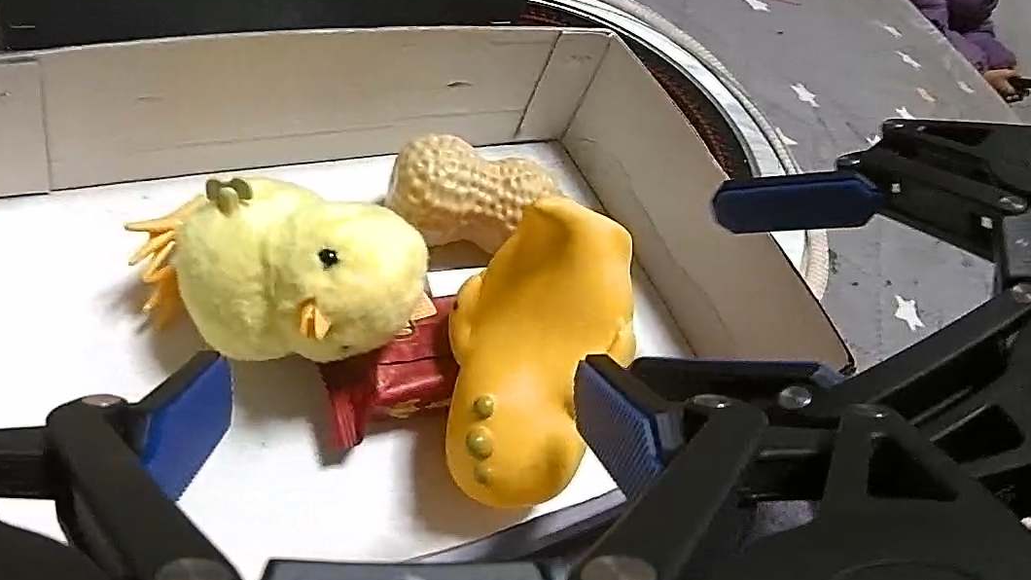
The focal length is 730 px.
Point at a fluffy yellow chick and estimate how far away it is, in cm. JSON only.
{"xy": [285, 274], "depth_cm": 19.6}
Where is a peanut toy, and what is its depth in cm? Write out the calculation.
Pixel: (461, 193)
Edge pixels: (463, 243), (490, 156)
Size in the image = sqrt((490 - 463)^2 + (243 - 156)^2) = 91 px
True size ≈ 3.3 cm
Distance from the camera = focal length * true size / size in the image = 730 * 3.3 / 91 = 26.5 cm
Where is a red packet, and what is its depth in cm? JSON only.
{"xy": [393, 390], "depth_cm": 21.4}
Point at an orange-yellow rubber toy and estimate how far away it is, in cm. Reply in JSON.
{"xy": [530, 351], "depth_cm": 19.8}
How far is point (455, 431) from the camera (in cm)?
19.7
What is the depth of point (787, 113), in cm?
43.1
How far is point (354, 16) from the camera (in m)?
0.36
